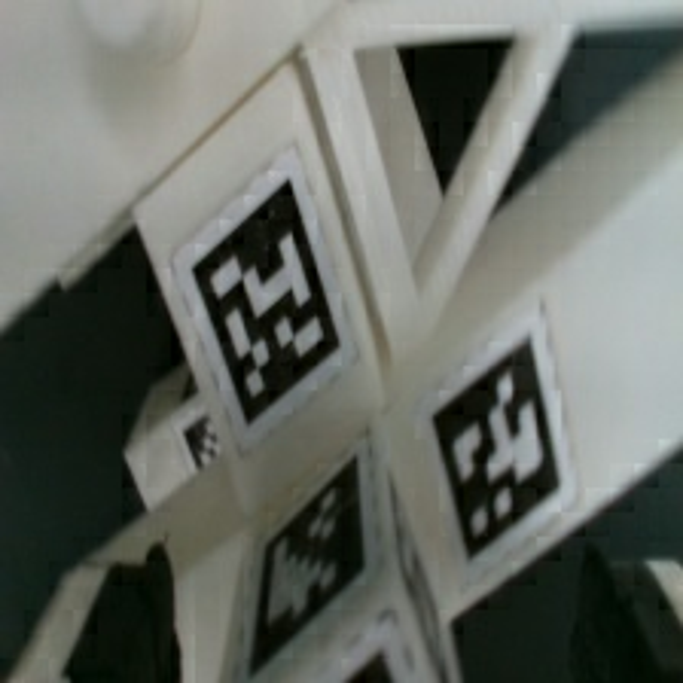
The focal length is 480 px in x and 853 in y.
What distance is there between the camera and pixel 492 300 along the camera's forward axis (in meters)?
0.099

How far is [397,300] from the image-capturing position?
10.1 centimetres

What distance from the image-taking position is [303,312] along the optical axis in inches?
3.60

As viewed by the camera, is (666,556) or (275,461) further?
(666,556)

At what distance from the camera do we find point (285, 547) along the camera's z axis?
0.285 ft

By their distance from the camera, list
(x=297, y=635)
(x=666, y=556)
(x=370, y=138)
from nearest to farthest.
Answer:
(x=297, y=635) → (x=370, y=138) → (x=666, y=556)

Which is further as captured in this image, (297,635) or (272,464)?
(272,464)

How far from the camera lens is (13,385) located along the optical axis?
0.623 feet

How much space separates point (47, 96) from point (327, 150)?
48 millimetres

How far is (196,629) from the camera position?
3.95 inches

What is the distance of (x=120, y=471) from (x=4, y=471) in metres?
0.047

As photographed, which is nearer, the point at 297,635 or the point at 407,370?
the point at 297,635

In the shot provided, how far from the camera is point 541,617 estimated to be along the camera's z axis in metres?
0.213

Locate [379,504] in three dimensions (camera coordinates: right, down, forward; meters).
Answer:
(0.005, 0.016, 0.079)

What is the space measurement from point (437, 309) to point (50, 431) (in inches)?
6.62

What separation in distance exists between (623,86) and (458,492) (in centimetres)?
13.0

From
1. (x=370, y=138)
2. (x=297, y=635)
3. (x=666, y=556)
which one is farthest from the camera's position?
(x=666, y=556)

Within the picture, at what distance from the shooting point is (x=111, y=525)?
0.203 metres

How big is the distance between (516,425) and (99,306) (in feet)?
0.515

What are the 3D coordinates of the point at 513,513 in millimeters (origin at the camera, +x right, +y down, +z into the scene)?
(35, 21, 101)

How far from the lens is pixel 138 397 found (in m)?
0.193

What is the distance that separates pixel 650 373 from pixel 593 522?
4.90 inches

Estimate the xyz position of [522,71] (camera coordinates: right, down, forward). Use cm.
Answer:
(3.4, -2.9, 9.3)
